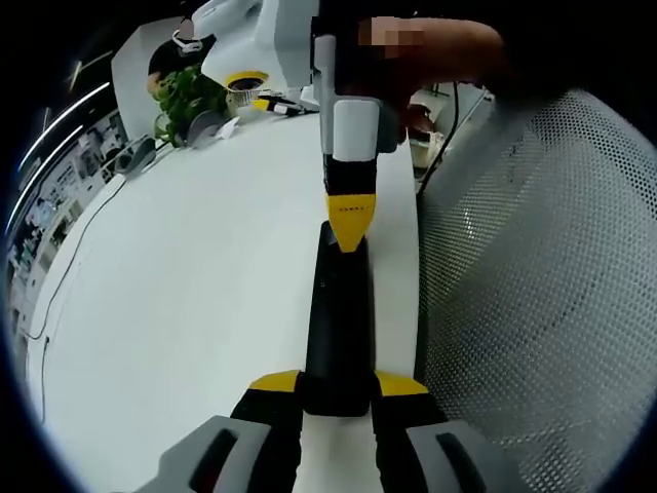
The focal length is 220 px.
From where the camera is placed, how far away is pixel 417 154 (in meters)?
0.701

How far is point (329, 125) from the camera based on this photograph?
0.271ft

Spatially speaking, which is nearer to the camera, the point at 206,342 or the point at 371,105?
the point at 371,105

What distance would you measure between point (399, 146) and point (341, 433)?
382 mm

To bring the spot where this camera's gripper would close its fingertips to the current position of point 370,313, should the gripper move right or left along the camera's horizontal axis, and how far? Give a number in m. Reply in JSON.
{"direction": "right", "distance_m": 0.024}

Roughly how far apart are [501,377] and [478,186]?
135 mm

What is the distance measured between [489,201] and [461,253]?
1.74 inches

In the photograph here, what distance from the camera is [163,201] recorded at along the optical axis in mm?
258

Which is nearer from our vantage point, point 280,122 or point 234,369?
point 234,369

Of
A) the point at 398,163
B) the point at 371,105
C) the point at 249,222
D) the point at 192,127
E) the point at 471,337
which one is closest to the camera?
the point at 371,105

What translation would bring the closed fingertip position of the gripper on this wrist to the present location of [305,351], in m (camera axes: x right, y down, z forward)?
(-0.020, 0.007, 0.008)

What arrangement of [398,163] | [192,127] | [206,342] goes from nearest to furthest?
[206,342]
[398,163]
[192,127]

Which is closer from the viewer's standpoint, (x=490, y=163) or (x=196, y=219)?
(x=490, y=163)

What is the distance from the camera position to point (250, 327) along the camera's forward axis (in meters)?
0.142

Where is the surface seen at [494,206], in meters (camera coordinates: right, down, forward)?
(0.106, -0.039, 0.118)

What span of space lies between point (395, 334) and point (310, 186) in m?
0.188

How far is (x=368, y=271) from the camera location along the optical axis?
0.164 metres

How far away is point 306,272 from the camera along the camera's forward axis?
0.170 meters

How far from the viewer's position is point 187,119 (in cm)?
36.5

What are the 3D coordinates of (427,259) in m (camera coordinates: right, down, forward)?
(0.076, -0.003, 0.177)

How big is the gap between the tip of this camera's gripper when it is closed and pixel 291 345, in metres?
0.032

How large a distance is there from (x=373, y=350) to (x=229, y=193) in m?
0.249

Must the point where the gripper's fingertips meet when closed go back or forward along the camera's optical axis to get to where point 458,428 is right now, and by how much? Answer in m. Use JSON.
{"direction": "back", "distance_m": 0.076}

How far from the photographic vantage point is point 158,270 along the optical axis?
0.175 m

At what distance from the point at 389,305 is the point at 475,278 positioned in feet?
0.209

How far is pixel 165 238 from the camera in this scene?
8.01 inches

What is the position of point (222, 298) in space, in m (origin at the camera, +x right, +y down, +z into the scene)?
(-0.095, 0.029, 0.156)
